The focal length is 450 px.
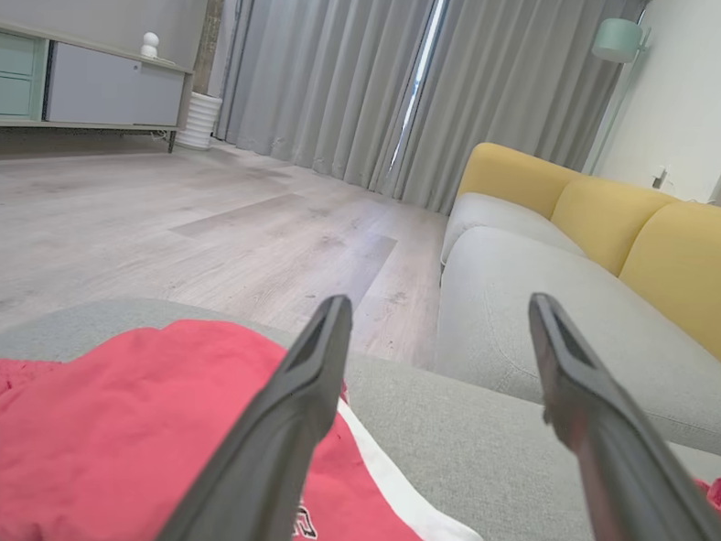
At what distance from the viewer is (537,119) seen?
3308mm

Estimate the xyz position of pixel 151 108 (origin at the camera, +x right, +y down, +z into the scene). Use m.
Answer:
(-1.072, -0.843, 2.518)

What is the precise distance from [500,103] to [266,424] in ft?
12.09

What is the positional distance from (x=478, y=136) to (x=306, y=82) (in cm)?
139.7

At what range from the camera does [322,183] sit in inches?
129.45

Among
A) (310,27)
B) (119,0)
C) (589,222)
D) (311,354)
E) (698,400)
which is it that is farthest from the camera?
(310,27)

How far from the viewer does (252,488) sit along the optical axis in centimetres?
6.5

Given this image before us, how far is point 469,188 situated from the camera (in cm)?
278.3

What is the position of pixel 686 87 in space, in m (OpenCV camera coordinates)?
(1.655, -0.944, 2.028)

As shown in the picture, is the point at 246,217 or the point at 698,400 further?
the point at 246,217

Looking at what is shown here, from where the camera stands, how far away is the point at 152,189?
2.06m

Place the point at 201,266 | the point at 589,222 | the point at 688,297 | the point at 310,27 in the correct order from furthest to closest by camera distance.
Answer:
the point at 310,27, the point at 589,222, the point at 201,266, the point at 688,297

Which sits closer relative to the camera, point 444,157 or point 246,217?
point 246,217

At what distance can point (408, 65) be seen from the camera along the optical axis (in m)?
3.41

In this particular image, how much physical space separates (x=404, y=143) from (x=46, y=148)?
7.402ft

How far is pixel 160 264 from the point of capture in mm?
1401

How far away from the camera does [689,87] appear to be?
1.99 metres

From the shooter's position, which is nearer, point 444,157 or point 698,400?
point 698,400

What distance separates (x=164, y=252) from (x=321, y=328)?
1518 mm

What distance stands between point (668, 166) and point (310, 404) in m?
2.49

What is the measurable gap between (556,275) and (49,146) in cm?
229.4

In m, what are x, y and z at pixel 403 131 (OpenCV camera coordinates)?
(0.348, -1.097, 3.535)

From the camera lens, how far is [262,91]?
3.65 meters
